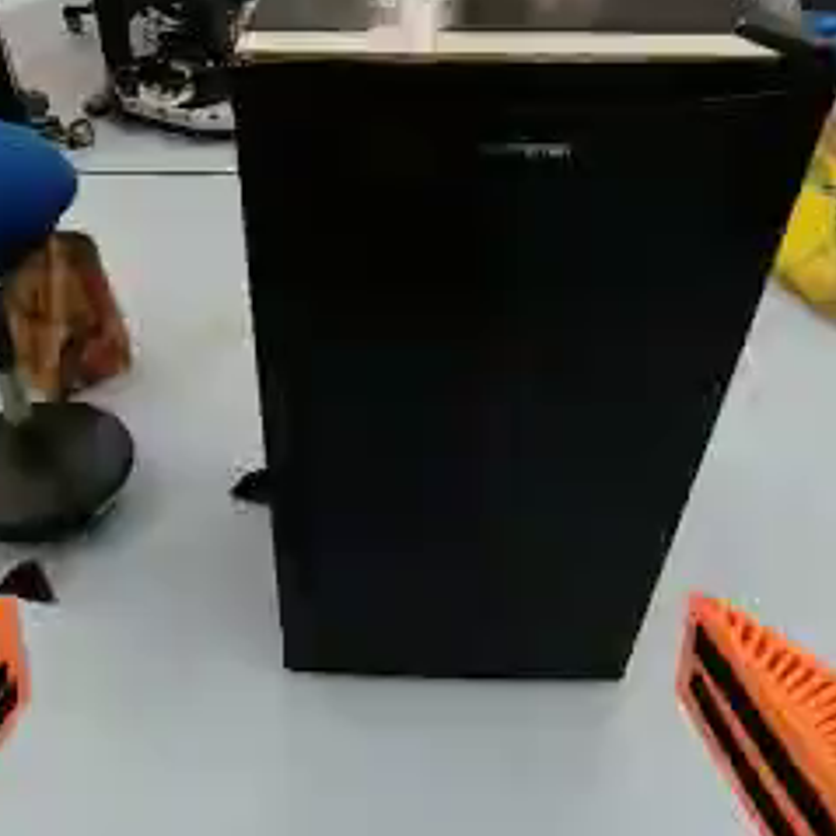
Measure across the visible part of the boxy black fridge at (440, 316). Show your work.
Real span: about 44.3 cm
Edge pixels: (253, 316), (753, 316)
Span in pixels = 753 - 253 = 500 px
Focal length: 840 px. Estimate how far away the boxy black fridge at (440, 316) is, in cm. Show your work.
Depth = focal length * real span / span in pixels = 840 * 44.3 / 500 = 74.4 cm
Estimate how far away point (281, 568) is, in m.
0.993
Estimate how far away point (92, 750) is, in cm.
102.8
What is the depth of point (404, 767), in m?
1.007
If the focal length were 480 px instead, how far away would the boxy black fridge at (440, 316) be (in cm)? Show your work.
Depth = focal length * real span / span in pixels = 480 * 44.3 / 500 = 42.5 cm
